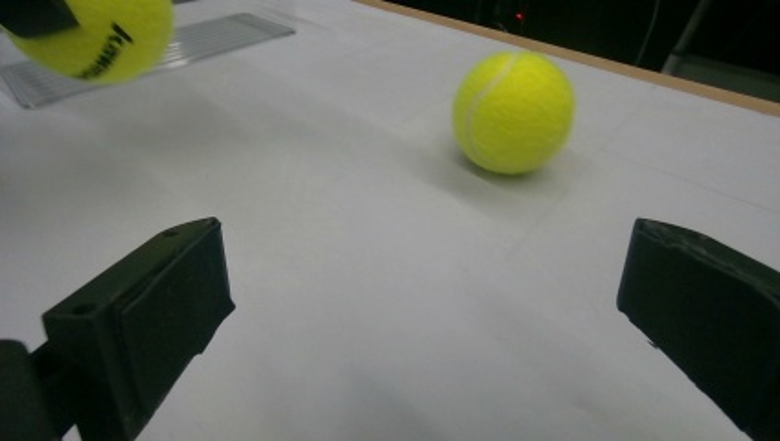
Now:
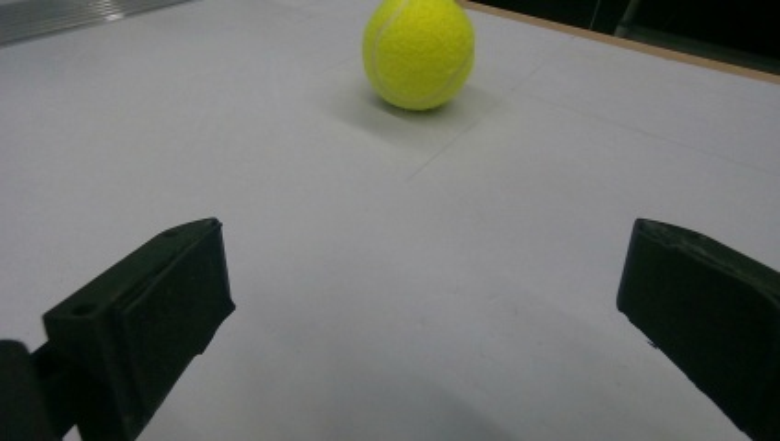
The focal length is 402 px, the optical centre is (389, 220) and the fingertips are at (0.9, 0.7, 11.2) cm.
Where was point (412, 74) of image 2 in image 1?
[511, 142]
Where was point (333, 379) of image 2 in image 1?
out of view
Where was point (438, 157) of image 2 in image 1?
[533, 230]
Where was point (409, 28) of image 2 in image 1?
[512, 96]
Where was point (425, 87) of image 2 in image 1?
[524, 155]
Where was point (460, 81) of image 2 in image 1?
[558, 148]
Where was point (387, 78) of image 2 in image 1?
[481, 143]
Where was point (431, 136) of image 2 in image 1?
[523, 205]
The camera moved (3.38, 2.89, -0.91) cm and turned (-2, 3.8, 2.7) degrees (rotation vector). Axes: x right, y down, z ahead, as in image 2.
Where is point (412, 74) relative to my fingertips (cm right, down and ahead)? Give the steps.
In image 1: (511, 142)
Lens distortion: small
Without the rotation = (511, 142) rotated by (2, -3.8, -2.7) degrees = (479, 124)
Disparity in x = 479 - 412 = 67 px
Pixels from centre = 479 - 389 = 90 px
Depth = (focal length × move right - pixels from centre × move ahead) / disparity = (402 × 3.38 - 90 × (-0.91)) / 67 = (1358.76 - (-81.9)) / 67 = 1440.66 / 67 = 21.5 cm
Right of the camera = (x - centre x) × depth / focal length = (412 - 389) × 21.5 / 402 = 1.2 cm
Down from the camera = (y - centre y) × depth / focal length = (74 - 220) × 21.5 / 402 = -7.8 cm
Offset = (right, down, depth) - fingertips = (1.2, -7.8, 21.5) - (0.9, 0.7, 11.2) = (0.3, -8.5, 10.3) cm
Would closing now pinch that exact spot? no
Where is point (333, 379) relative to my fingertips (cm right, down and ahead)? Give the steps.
In image 1: out of view, so can't triangulate
Depth by eye ≈ 12.5 cm
Right of the camera = (x - centre x) × depth / focal length = (333 - 389) × 12.5 / 402 = -1.7 cm
Down from the camera = (y - centre y) × depth / focal length = (379 - 220) × 12.5 / 402 = 4.9 cm
Offset = (right, down, depth) - fingertips = (-1.7, 4.9, 12.5) - (0.9, 0.7, 11.2) = (-2.6, 4.2, 1.3) cm
Would closing now pinch that exact spot? no
